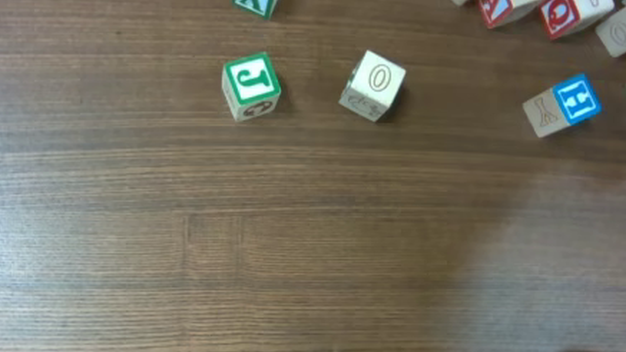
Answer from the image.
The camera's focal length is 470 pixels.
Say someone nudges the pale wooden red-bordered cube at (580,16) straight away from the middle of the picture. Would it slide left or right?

right

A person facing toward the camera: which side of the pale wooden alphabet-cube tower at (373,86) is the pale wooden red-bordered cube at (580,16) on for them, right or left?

left

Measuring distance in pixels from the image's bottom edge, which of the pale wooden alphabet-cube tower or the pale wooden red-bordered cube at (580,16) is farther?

the pale wooden red-bordered cube

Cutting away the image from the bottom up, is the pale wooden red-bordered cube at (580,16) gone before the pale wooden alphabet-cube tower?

no

